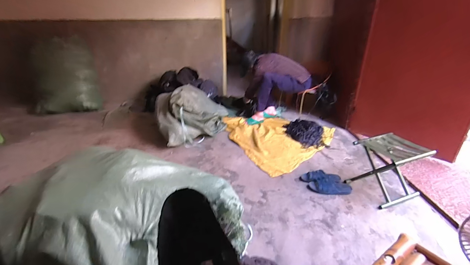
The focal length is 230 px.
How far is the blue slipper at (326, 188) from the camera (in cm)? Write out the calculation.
Edges: (307, 185), (351, 190)
Real span across the line of sight ~ 27.3 cm
Span in the image = sqrt((351 - 307)**2 + (190 - 185)**2) = 44 px
Distance = focal length * real span / span in the image = 230 * 27.3 / 44 = 142.7 cm
